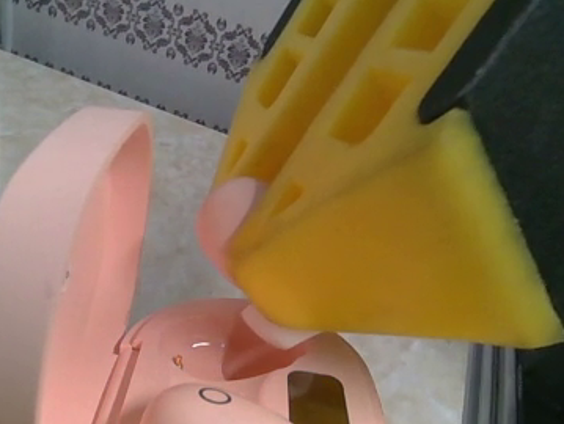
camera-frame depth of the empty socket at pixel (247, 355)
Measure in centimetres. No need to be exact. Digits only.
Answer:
9
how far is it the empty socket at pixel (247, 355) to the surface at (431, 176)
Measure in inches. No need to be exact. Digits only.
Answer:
2
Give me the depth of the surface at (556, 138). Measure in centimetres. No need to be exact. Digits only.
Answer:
7
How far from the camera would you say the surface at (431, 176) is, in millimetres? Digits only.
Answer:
65
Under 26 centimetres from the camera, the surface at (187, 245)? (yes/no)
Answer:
No
